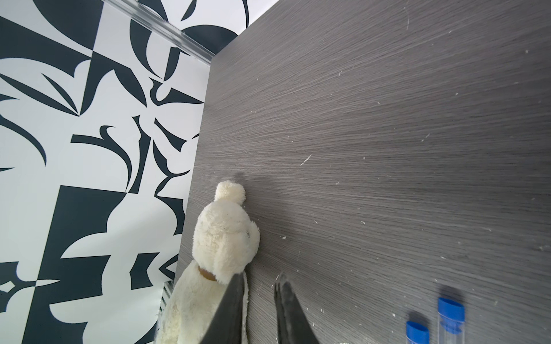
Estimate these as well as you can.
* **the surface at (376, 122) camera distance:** 22.8 cm
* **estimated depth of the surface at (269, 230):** 32.6 cm
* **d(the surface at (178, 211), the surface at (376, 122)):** 61.3 cm
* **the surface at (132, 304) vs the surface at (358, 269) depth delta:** 34.4 cm
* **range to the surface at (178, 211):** 63.8 cm
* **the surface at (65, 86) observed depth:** 45.6 cm
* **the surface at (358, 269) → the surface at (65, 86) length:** 69.3 cm
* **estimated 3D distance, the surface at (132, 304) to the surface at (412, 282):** 69.8 cm
